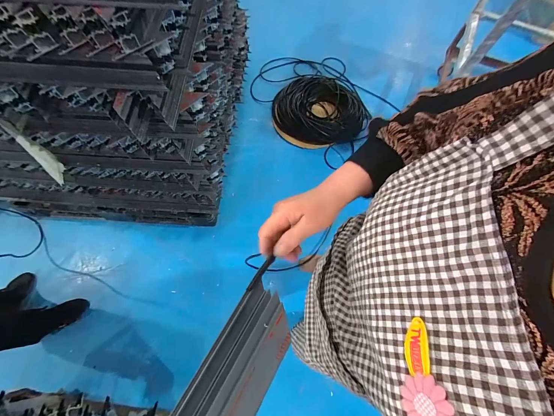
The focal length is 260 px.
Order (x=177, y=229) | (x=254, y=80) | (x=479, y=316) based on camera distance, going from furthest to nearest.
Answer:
1. (x=254, y=80)
2. (x=177, y=229)
3. (x=479, y=316)

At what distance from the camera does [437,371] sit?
0.180 meters

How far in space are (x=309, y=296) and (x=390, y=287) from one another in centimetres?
28.3

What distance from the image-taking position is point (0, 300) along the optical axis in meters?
1.016

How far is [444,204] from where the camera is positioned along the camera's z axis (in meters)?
0.206

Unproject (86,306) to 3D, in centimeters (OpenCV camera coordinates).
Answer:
(-86.5, 44.7, 116.3)

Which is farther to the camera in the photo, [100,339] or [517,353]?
[100,339]

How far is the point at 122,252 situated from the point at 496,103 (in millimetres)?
1430

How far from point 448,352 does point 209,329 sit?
1.166m

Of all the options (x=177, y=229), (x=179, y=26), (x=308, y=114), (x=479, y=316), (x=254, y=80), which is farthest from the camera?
(x=254, y=80)

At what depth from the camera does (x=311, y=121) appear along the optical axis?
1.503 meters

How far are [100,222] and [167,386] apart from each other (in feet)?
2.771

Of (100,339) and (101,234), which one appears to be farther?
(101,234)

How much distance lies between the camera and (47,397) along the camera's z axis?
2.750ft

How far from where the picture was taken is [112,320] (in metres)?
1.142

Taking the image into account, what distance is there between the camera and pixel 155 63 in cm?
57.3

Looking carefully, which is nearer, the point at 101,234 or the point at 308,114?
the point at 101,234

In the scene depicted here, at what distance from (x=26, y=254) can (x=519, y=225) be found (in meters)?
1.763

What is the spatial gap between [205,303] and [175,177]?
0.635 metres

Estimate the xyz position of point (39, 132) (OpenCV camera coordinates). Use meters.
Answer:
(-0.679, -0.215, 0.732)

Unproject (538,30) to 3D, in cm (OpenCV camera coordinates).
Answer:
(152.1, -103.0, 148.5)

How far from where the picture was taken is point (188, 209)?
1.144m

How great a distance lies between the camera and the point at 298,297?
117.2 centimetres
